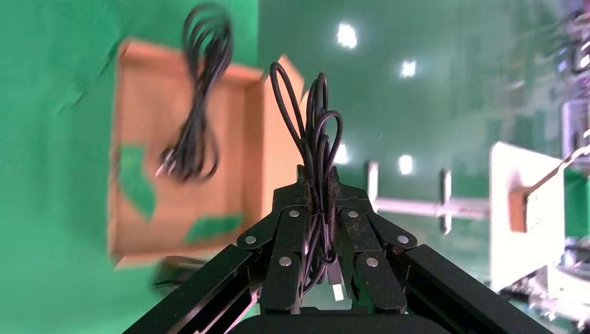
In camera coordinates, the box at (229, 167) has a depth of 45.9 cm.
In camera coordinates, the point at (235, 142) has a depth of 46.6 cm.
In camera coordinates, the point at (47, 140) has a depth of 32.7 cm.
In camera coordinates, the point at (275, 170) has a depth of 46.8 cm.
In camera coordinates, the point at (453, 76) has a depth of 194.8 cm.
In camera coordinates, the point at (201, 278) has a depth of 8.6 cm.
